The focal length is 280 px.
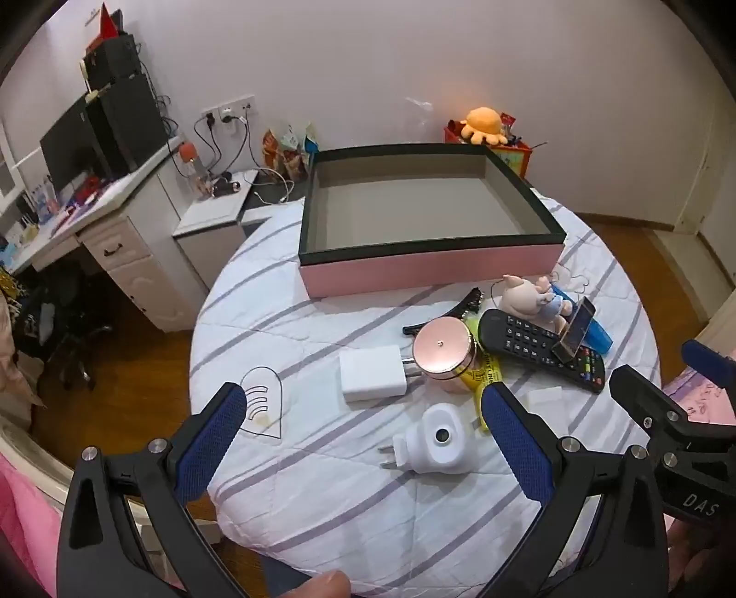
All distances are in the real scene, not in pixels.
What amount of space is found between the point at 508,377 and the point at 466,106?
1.186m

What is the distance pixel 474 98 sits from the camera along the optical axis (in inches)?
35.18

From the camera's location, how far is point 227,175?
3.468ft

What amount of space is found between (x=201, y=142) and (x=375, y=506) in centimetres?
136.1

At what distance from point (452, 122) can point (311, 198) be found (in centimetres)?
96.9

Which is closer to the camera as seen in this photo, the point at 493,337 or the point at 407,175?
the point at 493,337

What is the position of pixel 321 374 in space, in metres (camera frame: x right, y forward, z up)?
(-0.034, 0.235, -0.061)

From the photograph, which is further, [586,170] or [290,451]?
[586,170]

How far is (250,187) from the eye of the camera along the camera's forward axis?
102.3cm

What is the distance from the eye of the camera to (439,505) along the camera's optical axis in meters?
0.161

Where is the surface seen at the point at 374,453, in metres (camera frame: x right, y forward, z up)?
(0.010, 0.192, -0.113)

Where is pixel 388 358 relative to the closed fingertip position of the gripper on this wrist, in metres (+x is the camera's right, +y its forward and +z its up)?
(0.022, 0.090, -0.009)

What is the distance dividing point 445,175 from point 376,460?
41.6 centimetres

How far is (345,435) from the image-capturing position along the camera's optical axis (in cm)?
20.2

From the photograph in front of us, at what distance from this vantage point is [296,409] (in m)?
0.217

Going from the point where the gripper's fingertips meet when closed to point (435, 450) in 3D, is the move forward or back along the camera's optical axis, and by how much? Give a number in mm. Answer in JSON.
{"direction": "forward", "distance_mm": 22}

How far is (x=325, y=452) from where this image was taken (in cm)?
19.4

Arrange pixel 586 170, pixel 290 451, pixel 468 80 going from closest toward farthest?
pixel 290 451 < pixel 468 80 < pixel 586 170

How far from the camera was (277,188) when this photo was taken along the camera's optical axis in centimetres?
104.6

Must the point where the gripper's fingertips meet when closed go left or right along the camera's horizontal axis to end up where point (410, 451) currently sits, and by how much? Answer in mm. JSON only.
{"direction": "right", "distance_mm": 33}

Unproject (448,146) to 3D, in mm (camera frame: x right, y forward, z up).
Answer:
(138, 384, 247)

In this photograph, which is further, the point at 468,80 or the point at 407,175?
the point at 468,80

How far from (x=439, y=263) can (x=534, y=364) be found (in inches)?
5.08

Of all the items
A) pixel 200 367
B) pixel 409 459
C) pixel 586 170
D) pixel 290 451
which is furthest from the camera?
pixel 586 170

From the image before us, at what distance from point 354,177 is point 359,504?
1.389 ft

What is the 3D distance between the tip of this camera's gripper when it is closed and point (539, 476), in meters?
0.090

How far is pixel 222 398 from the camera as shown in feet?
0.300
